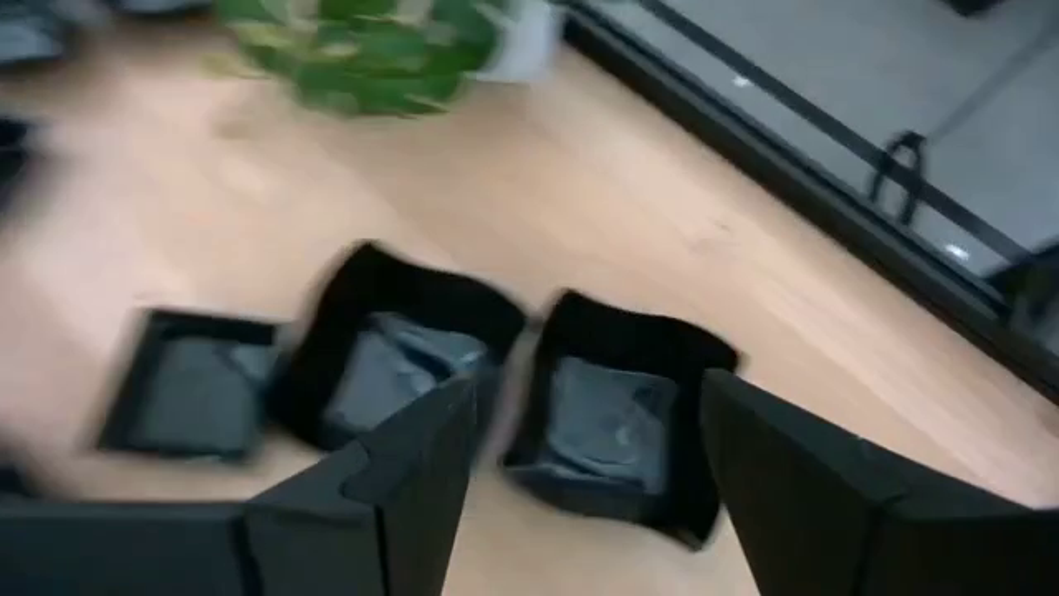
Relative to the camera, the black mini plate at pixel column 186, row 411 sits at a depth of 23 centimeters.
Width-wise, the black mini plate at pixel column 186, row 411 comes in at 6 centimeters.
